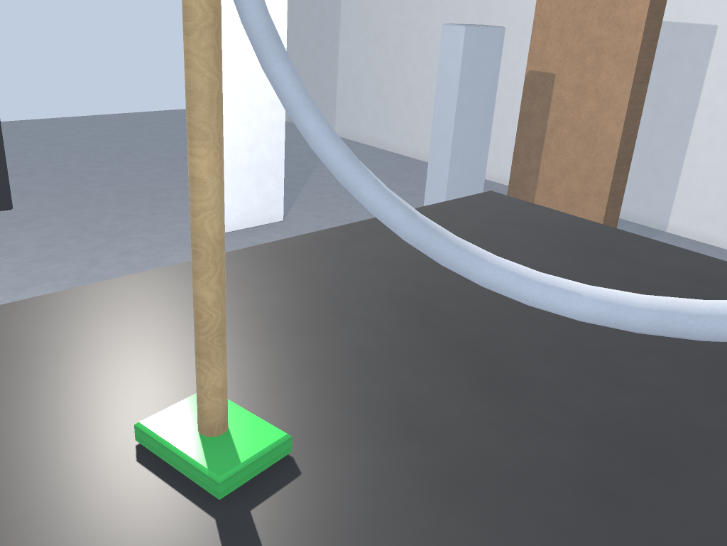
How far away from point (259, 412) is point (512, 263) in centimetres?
24.8

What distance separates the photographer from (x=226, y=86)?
248.0 centimetres

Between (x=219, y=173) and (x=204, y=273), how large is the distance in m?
0.053

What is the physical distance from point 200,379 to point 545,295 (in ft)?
0.707

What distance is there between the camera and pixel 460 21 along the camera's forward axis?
12.059ft

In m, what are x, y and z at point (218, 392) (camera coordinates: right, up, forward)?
(-0.082, -0.067, 0.376)

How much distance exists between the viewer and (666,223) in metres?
3.081

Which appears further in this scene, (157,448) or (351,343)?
(351,343)

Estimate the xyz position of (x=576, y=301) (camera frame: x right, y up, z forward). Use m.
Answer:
(0.071, -0.009, 0.224)

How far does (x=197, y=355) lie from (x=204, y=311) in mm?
29

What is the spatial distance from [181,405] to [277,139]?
94.38 inches

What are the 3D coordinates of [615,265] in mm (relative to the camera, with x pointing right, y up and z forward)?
(275, 8, 731)

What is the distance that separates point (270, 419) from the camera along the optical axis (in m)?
0.431

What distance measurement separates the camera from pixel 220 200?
33.7 centimetres

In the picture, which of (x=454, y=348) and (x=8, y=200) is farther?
(x=454, y=348)

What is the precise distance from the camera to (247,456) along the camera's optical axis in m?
0.372

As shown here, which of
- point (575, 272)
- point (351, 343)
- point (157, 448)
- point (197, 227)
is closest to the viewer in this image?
point (197, 227)

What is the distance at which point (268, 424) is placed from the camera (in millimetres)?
400

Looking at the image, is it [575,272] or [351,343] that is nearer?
[351,343]

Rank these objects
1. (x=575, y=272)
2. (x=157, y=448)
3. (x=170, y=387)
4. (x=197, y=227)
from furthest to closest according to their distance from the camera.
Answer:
(x=575, y=272) → (x=170, y=387) → (x=157, y=448) → (x=197, y=227)

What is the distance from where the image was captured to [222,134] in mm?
327

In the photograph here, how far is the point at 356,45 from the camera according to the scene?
14.124ft

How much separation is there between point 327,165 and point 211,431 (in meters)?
0.187
